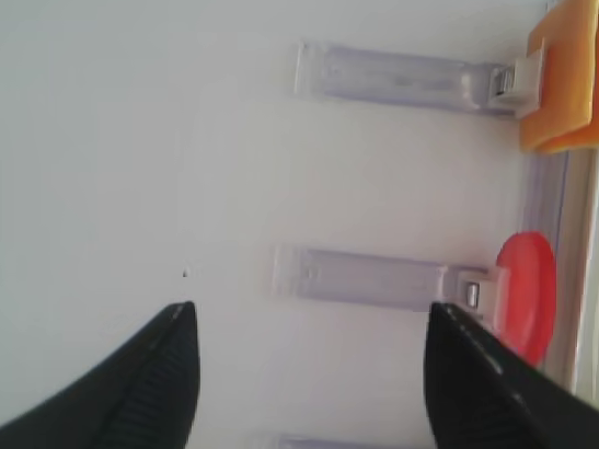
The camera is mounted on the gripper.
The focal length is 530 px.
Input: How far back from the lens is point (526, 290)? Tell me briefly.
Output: I'd say 12.0 inches.
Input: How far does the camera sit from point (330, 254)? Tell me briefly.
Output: The camera is 14.7 inches from point (330, 254).
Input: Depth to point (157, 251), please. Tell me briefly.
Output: 14.8 inches, roughly.
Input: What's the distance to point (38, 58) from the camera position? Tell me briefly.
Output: Close to 14.9 inches.
